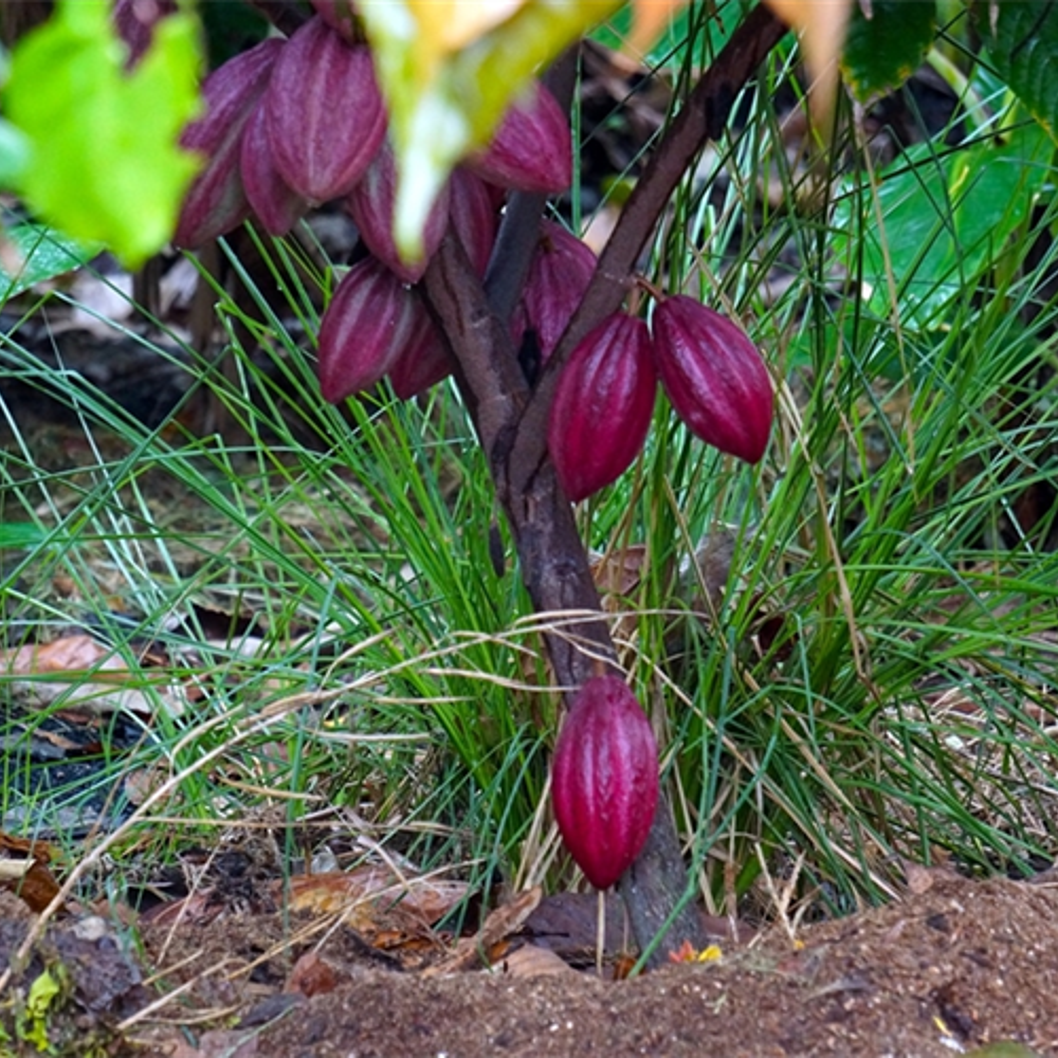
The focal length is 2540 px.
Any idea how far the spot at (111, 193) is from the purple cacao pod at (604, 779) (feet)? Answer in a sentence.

They're about 2.8 feet apart.

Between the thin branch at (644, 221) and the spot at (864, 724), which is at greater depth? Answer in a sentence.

The spot at (864, 724) is further.

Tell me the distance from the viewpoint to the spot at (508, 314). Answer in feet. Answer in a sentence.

It's about 6.2 feet away.

